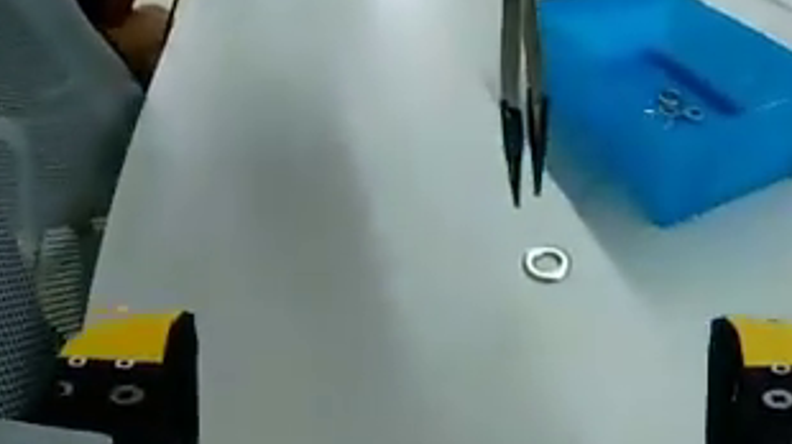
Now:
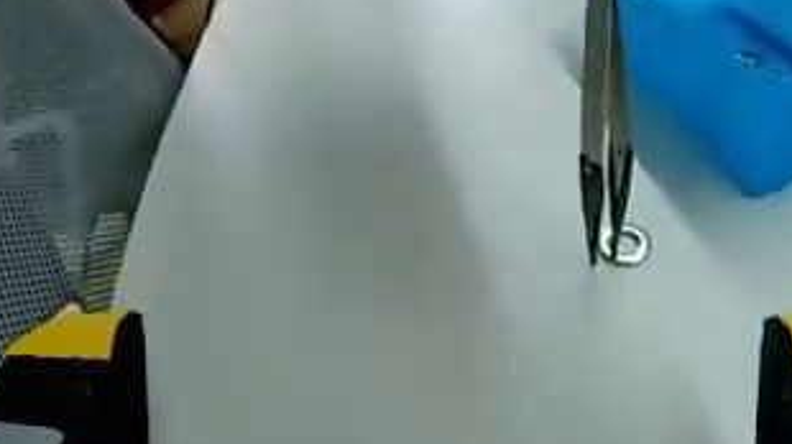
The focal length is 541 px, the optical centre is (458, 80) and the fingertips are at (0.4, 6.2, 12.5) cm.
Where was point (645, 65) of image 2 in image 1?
[568, 102]
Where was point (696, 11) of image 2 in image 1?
[622, 54]
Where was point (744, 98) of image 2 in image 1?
[661, 135]
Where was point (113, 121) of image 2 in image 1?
[73, 136]
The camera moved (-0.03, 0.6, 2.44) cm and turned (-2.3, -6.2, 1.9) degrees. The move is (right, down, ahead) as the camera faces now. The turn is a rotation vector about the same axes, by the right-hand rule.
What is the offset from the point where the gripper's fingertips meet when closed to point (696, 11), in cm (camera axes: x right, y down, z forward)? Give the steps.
Same point in image 1: (622, 54)
Lens distortion: too large to triangulate
Estimated depth ≈ 32.2 cm
Right of the camera ≈ 15.3 cm
Down from the camera ≈ -4.4 cm
Offset = (right, down, depth) - fingertips = (15.3, -4.4, 32.2) - (0.4, 6.2, 12.5) = (14.9, -10.6, 19.7) cm
Between the fingers? no
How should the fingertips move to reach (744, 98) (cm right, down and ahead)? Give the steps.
Same point in image 1: (661, 135)
Lens distortion: too large to triangulate
Estimated depth ≈ 18.0 cm
Right of the camera ≈ 10.6 cm
Down from the camera ≈ 0.7 cm
Offset = (right, down, depth) - fingertips = (10.6, 0.7, 18.0) - (0.4, 6.2, 12.5) = (10.2, -5.5, 5.5) cm
Between the fingers? no
